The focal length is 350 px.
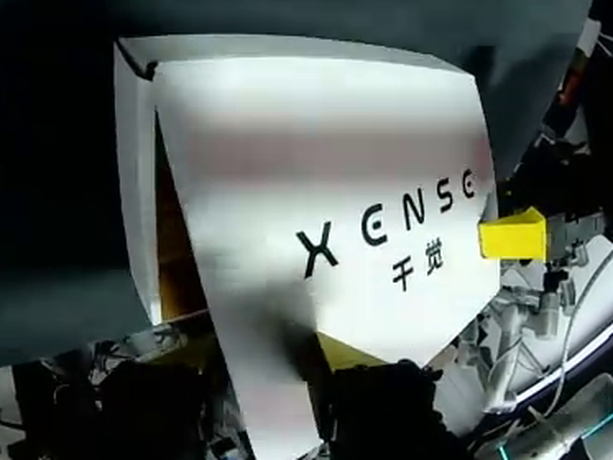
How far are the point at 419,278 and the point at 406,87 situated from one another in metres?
0.08

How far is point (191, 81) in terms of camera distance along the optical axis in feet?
0.26

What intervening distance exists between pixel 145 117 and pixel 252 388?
0.08m

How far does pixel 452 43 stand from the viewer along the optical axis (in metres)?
0.21

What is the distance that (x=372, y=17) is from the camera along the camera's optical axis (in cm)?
16.1

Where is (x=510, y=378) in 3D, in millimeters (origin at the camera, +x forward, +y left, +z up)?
(1170, -860, -623)

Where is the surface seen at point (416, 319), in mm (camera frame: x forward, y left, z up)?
(153, -52, -42)

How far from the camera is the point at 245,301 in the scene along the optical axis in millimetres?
93

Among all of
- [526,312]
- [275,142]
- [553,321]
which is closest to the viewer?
[275,142]

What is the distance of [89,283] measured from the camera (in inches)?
6.98

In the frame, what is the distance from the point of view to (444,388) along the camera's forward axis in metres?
5.20

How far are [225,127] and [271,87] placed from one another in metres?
0.02

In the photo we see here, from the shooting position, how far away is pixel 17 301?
0.15 meters

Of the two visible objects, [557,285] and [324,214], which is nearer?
[324,214]

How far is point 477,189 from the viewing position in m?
0.18

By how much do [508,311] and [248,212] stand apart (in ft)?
4.95

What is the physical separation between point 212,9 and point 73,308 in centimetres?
19.2

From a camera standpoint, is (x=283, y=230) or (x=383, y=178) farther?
(x=383, y=178)

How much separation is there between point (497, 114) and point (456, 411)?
239.30 inches

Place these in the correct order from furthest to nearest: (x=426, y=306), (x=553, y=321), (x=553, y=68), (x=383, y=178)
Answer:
(x=553, y=321)
(x=553, y=68)
(x=426, y=306)
(x=383, y=178)

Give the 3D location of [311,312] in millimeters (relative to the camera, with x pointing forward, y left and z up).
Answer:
(107, -2, -26)

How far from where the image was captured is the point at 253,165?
9.2 cm

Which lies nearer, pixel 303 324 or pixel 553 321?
pixel 303 324
